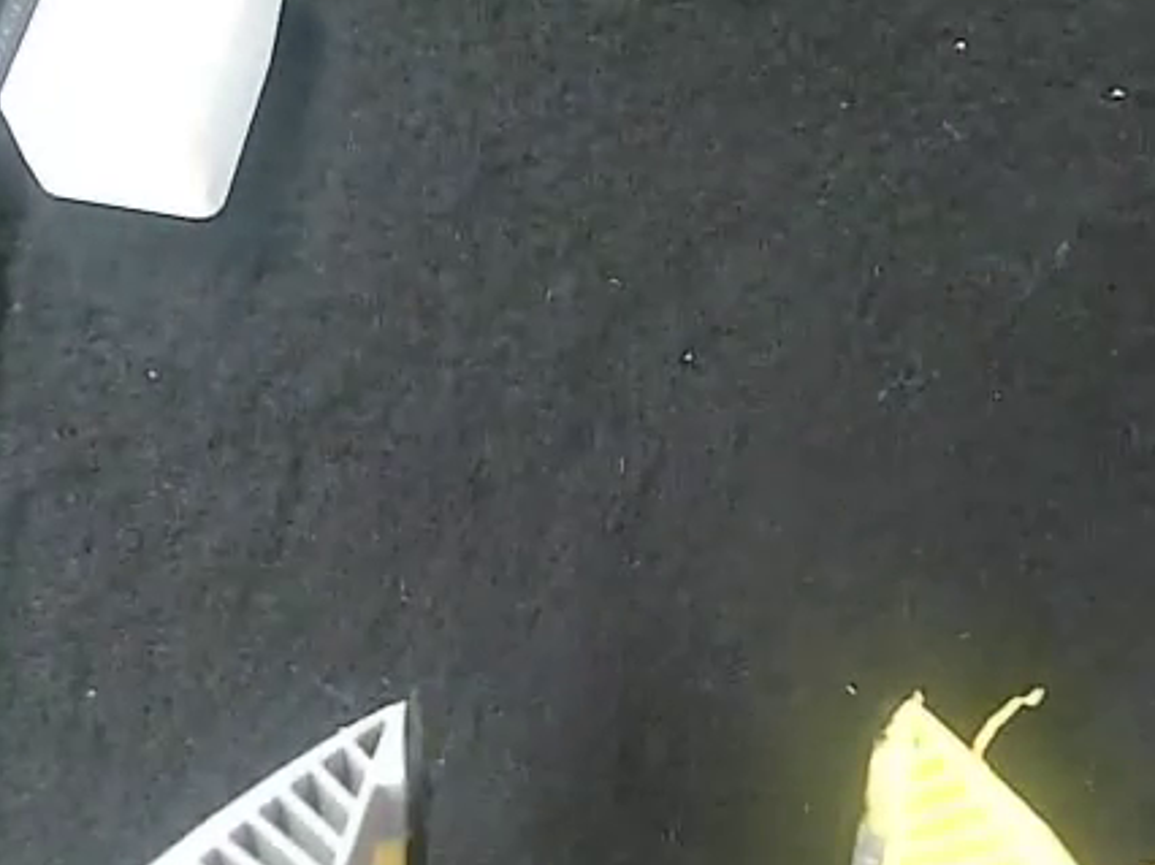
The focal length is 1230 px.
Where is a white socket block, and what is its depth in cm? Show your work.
Position in the image: (145, 58)
Opposite edges: (9, 77), (264, 77)
Size in pixels = 264 - 9 = 255 px
Real size ~ 3.9 cm
Distance from the camera = focal length * real size / size in pixels = 1230 * 3.9 / 255 = 18.8 cm
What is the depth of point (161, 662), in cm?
18.2
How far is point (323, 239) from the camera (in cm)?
20.7
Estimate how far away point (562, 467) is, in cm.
19.3
